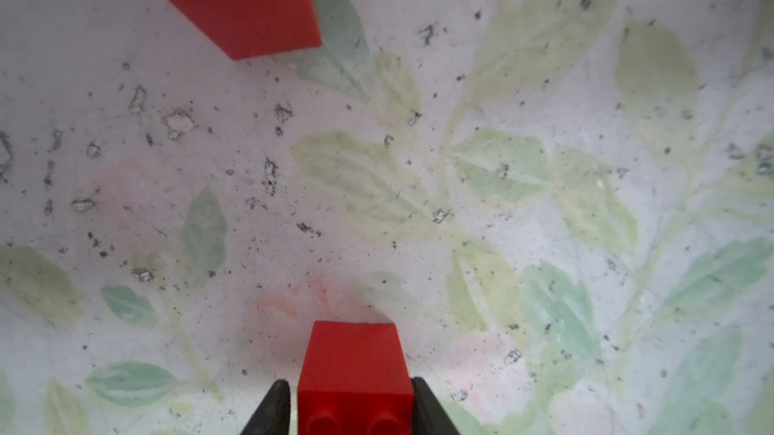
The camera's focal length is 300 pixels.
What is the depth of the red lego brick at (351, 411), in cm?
7.9
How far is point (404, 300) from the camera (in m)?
0.116
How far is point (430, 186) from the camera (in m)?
0.109
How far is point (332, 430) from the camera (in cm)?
7.8
